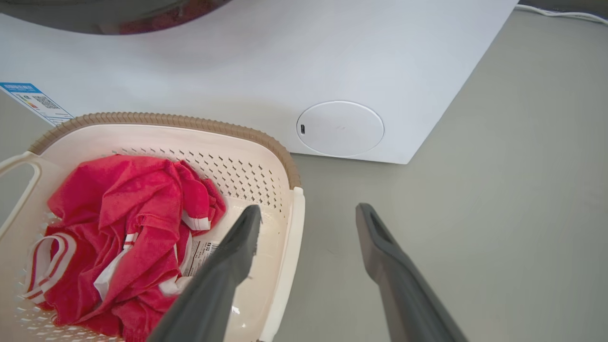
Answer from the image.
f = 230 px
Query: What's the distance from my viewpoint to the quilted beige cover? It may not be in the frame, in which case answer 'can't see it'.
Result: can't see it
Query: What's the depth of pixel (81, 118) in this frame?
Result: 0.240 meters
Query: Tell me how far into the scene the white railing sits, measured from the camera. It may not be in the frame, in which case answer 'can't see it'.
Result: can't see it
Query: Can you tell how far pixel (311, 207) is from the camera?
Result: 0.339 meters
